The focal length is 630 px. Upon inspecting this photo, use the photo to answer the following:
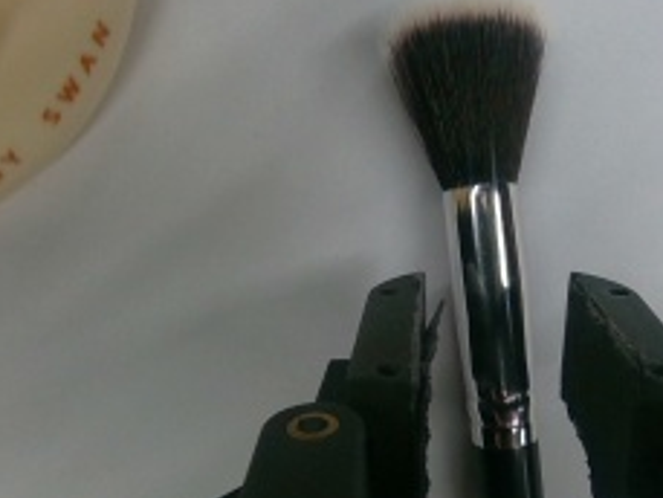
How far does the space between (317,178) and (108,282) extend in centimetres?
4.2

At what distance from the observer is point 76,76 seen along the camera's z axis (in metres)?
0.10

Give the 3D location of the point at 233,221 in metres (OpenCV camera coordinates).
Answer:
(-0.017, -0.005, 0.118)

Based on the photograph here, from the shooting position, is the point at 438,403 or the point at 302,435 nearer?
the point at 302,435

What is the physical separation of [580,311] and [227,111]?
2.81 inches

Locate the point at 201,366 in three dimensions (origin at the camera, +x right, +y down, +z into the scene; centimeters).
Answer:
(-2.3, 2.2, 11.9)

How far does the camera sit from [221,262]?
11.8 cm

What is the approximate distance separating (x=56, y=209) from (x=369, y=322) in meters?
0.07

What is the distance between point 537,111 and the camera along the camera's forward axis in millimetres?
112

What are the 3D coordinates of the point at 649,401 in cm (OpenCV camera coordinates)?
(3.6, 1.7, 6.5)

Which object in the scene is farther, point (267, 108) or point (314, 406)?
point (267, 108)

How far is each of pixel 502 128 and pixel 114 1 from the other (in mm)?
63

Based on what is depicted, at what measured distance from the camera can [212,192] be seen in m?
0.12

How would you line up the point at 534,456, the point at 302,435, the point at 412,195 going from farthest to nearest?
the point at 412,195, the point at 534,456, the point at 302,435

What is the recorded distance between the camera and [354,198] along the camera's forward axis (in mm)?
116

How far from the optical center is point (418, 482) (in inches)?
2.82

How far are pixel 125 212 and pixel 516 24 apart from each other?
7.5 centimetres

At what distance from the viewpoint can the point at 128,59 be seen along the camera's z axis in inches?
4.75

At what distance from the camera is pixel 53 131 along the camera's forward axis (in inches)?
4.20

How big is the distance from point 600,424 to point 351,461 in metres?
0.04

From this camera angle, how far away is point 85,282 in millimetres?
121

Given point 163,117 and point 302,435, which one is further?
point 163,117

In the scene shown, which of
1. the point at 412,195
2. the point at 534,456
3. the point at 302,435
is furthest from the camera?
the point at 412,195
